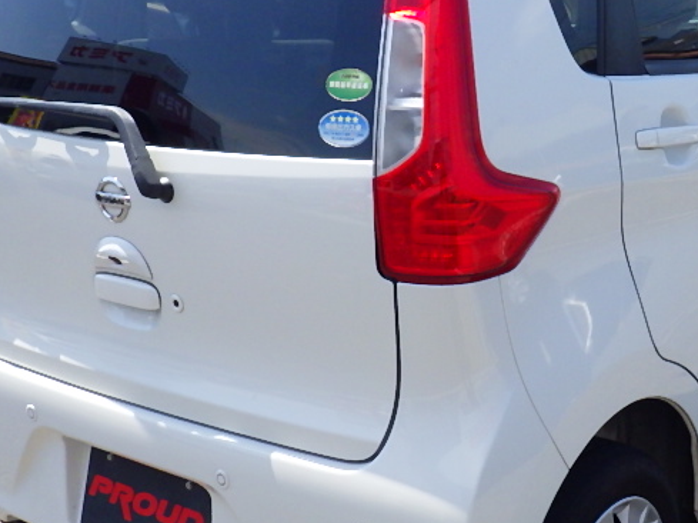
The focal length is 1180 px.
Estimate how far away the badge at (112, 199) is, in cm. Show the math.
Opposite edges: (114, 177), (114, 222)
Real size ≈ 7.2 cm
Size in the image = 222 - 177 = 45 px
Depth = focal length * real size / size in the image = 1180 * 7.2 / 45 = 188.8 cm
